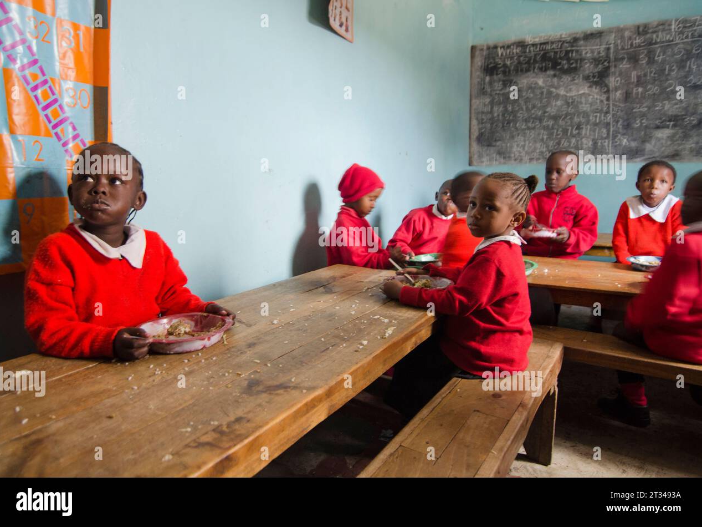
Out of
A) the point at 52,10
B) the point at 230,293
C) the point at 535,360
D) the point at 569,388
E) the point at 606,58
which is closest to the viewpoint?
the point at 52,10

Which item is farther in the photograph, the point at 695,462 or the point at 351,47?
the point at 351,47

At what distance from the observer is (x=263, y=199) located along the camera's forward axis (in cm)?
283

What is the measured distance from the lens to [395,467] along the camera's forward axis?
4.35 ft

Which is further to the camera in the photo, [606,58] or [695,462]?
[606,58]

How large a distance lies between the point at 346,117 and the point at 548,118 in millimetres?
3323

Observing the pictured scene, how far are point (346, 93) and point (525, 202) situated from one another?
208cm

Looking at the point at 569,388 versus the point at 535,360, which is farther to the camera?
the point at 569,388

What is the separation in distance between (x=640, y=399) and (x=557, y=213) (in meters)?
1.91

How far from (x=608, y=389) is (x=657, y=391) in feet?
1.02

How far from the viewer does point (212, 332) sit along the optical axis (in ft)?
4.78

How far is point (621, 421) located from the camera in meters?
2.66

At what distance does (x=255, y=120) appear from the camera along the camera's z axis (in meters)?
2.69

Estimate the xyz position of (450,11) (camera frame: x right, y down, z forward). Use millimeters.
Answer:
(1183, -2981, 5343)

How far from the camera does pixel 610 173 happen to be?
17.7ft

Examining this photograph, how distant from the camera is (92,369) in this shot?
4.08 feet

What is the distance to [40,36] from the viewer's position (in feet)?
5.22

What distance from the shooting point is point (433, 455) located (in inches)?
55.0

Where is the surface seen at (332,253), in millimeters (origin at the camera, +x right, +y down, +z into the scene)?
(-139, -72, 3327)

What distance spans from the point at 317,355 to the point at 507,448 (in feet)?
2.22

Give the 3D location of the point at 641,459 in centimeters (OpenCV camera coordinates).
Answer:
(148, 100, 230)

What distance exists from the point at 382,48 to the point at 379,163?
99 centimetres

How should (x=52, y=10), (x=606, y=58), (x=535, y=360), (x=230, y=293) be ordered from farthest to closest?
(x=606, y=58)
(x=230, y=293)
(x=535, y=360)
(x=52, y=10)
